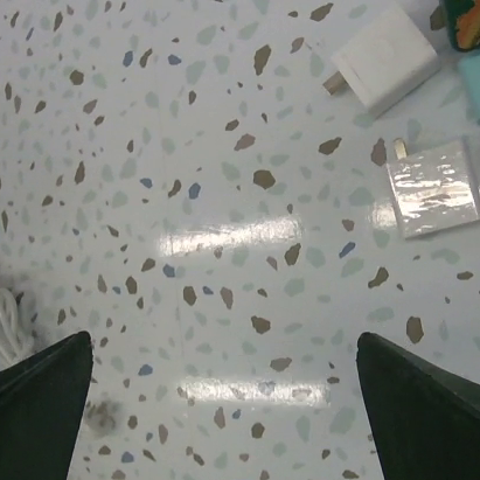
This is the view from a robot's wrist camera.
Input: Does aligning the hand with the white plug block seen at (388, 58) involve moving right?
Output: yes
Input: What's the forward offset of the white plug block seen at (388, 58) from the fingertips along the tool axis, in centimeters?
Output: Something like 24.3 cm.
